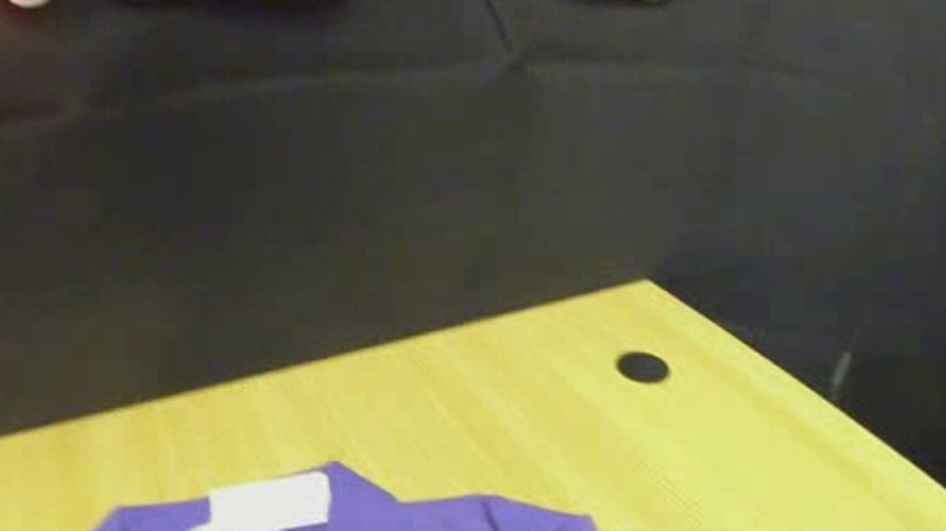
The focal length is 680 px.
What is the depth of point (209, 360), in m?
0.59
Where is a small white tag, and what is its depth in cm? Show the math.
Pixel: (277, 504)
Endpoints: (210, 518), (329, 496)
Size in pixels = √((329 − 210)² + (518 − 496)²) = 121 px
Physical size ≈ 9.4 cm
Depth = focal length × physical size / size in pixels = 680 × 9.4 / 121 = 52.8 cm
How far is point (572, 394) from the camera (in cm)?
63.6
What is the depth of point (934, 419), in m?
0.74
